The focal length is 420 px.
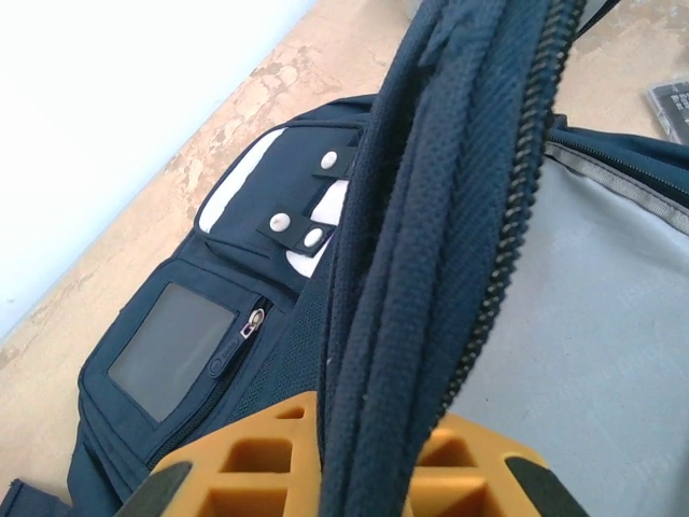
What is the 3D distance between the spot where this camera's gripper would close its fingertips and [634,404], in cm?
21.4

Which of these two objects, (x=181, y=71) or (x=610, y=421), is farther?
(x=181, y=71)

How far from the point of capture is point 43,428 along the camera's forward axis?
1.172 ft

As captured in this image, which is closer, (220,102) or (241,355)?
(241,355)

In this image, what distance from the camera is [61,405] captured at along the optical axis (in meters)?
0.364

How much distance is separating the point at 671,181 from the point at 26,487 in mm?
511

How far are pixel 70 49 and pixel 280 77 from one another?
0.744 ft

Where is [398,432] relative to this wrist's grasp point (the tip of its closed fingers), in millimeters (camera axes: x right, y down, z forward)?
(5, -13, -41)

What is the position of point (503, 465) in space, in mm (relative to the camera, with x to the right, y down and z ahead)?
(24, 30, 61)

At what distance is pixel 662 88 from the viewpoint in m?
0.353

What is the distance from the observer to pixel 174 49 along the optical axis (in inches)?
19.64

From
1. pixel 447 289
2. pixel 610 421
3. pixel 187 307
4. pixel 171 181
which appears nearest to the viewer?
pixel 447 289

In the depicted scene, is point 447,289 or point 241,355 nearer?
point 447,289

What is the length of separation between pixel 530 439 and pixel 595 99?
30.5 centimetres

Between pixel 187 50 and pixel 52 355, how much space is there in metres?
0.376

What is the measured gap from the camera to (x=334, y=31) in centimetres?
55.3

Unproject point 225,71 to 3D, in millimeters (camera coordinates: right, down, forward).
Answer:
(-152, -247, 555)

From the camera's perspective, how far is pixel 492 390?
0.256 metres

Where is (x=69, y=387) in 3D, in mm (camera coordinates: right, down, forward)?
(-242, 115, 372)

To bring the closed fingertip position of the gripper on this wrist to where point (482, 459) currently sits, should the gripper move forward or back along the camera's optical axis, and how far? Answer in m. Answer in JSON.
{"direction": "back", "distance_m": 0.029}

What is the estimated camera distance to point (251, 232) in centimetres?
32.8

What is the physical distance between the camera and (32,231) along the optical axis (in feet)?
1.464

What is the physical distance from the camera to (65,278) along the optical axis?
450 mm

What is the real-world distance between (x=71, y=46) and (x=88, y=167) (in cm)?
12.2

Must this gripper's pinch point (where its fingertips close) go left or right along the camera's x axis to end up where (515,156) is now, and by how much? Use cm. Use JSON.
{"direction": "right", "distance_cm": 2.0}

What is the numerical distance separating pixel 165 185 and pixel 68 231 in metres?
0.119

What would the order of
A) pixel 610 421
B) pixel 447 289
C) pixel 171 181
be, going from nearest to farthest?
pixel 447 289
pixel 610 421
pixel 171 181
